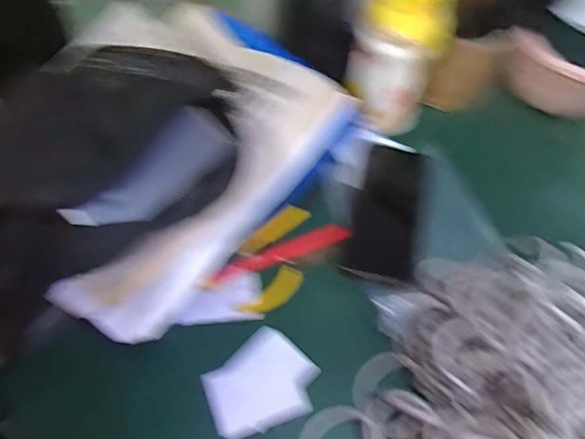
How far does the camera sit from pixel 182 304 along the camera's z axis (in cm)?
36.4

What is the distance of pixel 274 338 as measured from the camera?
0.442 m

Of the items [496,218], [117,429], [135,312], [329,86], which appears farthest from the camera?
[496,218]

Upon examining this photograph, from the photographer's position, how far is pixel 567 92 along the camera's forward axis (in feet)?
1.747

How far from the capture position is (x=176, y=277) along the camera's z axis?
1.194ft

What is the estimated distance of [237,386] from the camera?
41.8 cm

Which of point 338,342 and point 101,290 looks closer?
point 101,290

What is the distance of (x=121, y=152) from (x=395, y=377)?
29.3cm

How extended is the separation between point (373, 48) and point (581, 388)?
0.344m

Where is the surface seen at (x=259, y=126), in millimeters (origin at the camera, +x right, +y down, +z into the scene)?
(-30, -82, 439)

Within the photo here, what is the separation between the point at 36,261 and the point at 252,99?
0.230m

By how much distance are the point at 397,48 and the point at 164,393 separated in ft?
1.263

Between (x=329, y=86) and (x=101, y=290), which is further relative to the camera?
(x=329, y=86)

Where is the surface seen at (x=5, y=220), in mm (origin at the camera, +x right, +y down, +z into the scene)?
(-203, 1, 339)

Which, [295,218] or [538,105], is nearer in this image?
[295,218]

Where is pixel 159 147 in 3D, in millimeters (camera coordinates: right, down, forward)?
(-100, -54, 368)

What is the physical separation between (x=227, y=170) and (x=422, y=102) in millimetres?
281

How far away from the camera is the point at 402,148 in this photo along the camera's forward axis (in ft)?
1.806

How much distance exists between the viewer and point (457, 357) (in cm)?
38.2

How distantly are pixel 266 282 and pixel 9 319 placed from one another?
220 mm

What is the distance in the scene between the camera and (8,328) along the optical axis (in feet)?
1.239

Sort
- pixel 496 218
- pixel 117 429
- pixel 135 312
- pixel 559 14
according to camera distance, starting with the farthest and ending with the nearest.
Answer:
1. pixel 496 218
2. pixel 559 14
3. pixel 117 429
4. pixel 135 312

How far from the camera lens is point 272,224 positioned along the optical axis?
496 mm
